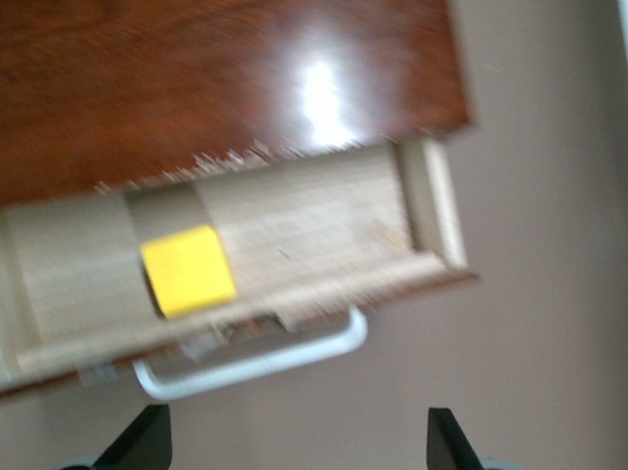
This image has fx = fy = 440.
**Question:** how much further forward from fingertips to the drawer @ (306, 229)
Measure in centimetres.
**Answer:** about 19.3 centimetres

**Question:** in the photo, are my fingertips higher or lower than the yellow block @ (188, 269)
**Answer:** lower

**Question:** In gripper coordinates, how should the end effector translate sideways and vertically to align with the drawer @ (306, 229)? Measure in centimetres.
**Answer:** left by 0.8 centimetres / up by 6.1 centimetres

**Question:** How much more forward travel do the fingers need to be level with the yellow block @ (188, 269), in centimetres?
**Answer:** about 15.2 centimetres

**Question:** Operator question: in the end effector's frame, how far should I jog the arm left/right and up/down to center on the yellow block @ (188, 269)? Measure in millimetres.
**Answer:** left by 90 millimetres / up by 35 millimetres

